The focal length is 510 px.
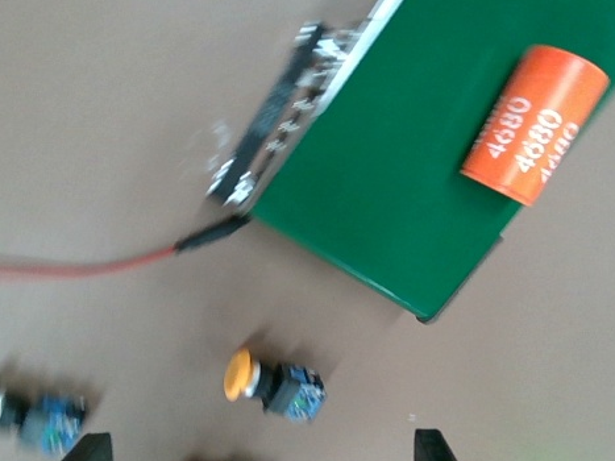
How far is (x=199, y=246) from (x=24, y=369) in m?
0.172

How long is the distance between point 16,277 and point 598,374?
52.2cm

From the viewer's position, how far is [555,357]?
1.556 ft

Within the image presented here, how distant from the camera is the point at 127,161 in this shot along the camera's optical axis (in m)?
0.356

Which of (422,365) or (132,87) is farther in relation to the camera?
(422,365)

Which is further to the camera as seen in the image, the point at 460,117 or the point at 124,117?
the point at 124,117

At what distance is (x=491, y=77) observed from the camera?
0.307 m

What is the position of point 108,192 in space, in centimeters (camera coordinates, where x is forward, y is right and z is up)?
(36.0, -14.1, 2.6)

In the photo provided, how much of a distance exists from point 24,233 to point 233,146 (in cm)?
16.2

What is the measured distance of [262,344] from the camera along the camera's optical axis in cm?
42.1

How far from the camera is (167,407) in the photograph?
425mm

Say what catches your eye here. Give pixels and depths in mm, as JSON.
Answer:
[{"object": "yellow-capped buttons", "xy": [275, 382], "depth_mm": 411}]

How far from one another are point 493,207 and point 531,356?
209mm

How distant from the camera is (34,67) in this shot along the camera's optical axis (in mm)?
328

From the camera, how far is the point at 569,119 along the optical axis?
29.0 cm

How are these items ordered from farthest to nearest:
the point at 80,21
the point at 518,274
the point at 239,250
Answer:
the point at 518,274, the point at 239,250, the point at 80,21

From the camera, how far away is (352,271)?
0.339 meters

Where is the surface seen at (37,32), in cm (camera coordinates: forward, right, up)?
(32.2, -17.0, 12.5)
